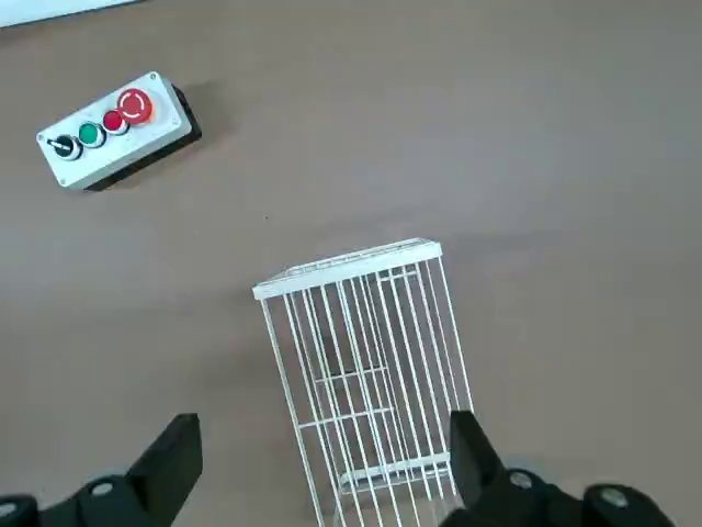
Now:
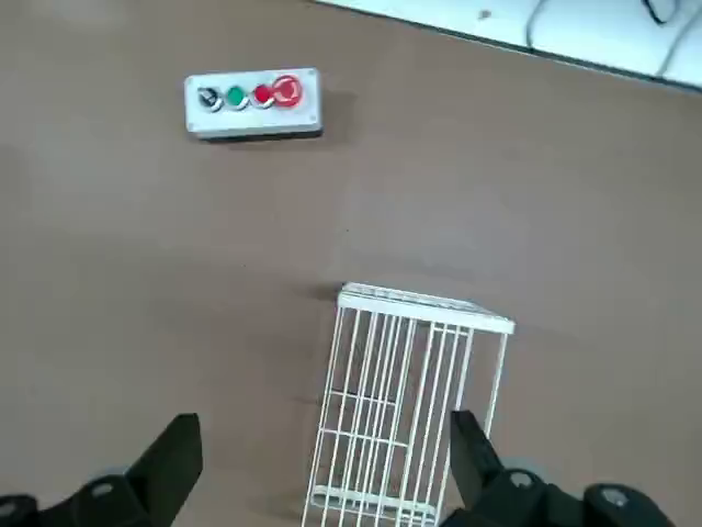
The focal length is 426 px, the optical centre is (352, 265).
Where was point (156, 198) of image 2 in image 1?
[71, 264]
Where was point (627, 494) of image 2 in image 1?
on the gripper
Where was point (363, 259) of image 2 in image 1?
[292, 241]
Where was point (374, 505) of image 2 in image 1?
[402, 472]
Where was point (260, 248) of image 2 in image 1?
[189, 271]
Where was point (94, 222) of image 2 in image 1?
[24, 311]
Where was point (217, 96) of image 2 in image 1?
[72, 140]
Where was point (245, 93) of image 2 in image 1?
[97, 127]
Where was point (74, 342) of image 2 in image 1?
[56, 431]
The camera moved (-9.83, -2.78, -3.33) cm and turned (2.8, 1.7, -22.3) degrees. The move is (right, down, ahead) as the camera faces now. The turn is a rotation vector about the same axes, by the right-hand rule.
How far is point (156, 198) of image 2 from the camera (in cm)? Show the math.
Same point in image 1: (71, 264)
Lens distortion: small
Without the rotation = (71, 264) rotated by (-2.8, -1.7, 22.3) degrees = (72, 174)
Shift in x = 72 − 156 = -84 px
Pixels from centre = 72 − 352 = -280 px
Depth = (focal length × move right − pixels from centre × move ahead) ÷ shift = (426 × (-9.83) − (-280) × (-3.33)) ÷ (-84) = (-4187.58 − 932.4) ÷ (-84) = -5119.98 ÷ (-84) = 61.0 cm
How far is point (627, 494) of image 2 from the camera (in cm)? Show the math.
Same point in image 1: it moves with the camera, so can't triangulate
Estimated depth ≈ 8.9 cm
